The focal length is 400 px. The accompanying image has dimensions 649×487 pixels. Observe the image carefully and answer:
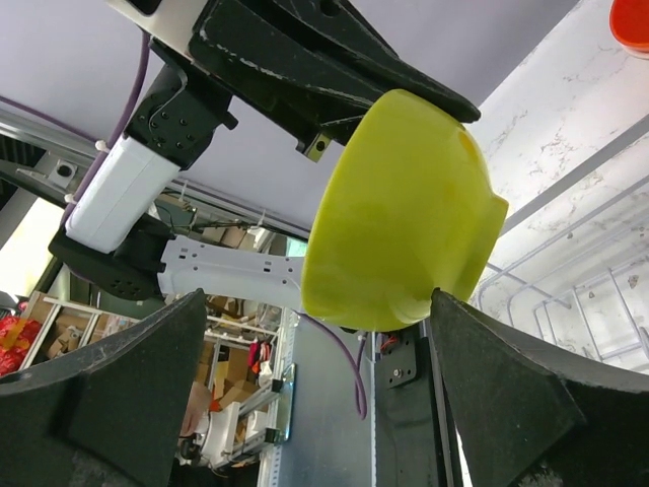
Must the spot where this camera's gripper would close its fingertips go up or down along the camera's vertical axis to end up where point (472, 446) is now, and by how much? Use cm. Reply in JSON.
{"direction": "down", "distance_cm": 3.5}

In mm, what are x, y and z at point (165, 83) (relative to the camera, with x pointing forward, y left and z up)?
(309, 123, 126)

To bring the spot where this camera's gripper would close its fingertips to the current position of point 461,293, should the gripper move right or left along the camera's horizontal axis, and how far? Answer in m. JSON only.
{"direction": "right", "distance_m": 0.057}

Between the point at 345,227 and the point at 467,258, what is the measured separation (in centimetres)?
5.0

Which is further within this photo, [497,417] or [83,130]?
[83,130]

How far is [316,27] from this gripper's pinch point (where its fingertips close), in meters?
0.12

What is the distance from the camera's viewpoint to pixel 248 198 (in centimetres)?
85.9

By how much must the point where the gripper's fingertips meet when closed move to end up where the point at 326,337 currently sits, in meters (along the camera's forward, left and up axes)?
(0.657, -0.009, -0.168)

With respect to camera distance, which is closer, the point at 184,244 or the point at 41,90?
the point at 184,244

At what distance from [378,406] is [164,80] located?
48.1 centimetres

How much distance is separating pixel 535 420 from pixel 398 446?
473mm

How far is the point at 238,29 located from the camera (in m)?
0.17

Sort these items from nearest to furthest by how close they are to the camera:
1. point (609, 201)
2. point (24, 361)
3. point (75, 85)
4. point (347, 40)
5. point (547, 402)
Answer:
point (547, 402) < point (347, 40) < point (609, 201) < point (75, 85) < point (24, 361)

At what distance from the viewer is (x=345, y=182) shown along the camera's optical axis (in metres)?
0.14

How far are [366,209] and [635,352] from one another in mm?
284

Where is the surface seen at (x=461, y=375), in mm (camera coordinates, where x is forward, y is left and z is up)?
(116, -41, -39)

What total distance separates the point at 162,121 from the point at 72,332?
3.74 metres

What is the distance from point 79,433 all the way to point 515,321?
40.9cm

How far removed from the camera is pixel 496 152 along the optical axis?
20.11 inches

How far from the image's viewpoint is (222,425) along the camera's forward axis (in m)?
1.10

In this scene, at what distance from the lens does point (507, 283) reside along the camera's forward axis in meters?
0.42

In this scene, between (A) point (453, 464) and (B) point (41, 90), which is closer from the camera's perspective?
(A) point (453, 464)

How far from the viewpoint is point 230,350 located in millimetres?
3936

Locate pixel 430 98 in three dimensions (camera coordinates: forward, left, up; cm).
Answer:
(16.7, -4.5, 6.1)

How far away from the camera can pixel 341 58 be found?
0.18m

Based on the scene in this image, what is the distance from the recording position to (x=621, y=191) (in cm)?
34.2

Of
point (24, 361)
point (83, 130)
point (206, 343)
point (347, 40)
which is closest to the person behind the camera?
point (347, 40)
